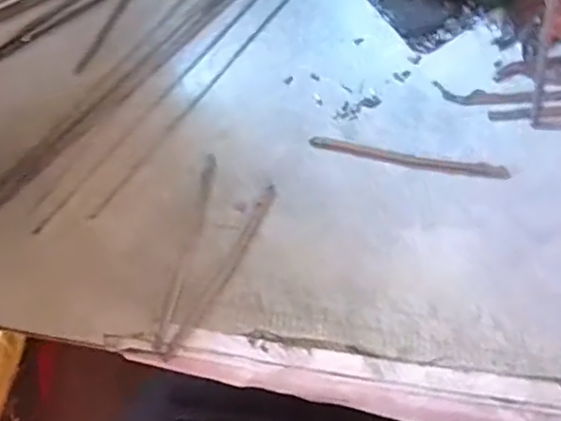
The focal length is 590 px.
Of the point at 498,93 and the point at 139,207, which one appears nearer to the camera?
the point at 139,207

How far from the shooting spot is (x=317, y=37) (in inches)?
12.60

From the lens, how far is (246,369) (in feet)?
0.904

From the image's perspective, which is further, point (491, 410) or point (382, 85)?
point (382, 85)

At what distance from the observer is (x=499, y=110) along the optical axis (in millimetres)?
320

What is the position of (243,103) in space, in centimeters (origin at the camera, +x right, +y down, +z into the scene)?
(-1.9, -5.7, 30.7)

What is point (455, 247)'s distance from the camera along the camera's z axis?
0.303 m

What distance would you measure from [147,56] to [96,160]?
63 mm

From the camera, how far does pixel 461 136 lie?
0.315 meters

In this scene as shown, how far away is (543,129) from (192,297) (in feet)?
0.652

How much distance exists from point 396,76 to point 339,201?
0.251 feet

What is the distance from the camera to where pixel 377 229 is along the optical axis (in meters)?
0.299

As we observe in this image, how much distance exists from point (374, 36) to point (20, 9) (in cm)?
19.4

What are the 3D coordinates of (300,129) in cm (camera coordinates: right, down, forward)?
(1.0, -4.2, 30.6)

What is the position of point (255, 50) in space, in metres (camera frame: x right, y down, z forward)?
(-0.014, -0.086, 0.313)

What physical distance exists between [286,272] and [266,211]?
0.103 ft

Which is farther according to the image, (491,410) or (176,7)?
(176,7)

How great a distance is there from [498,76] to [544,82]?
0.075 feet

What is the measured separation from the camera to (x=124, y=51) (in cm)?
30.9

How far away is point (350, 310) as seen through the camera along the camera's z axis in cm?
29.0

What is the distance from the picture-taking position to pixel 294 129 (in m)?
0.306
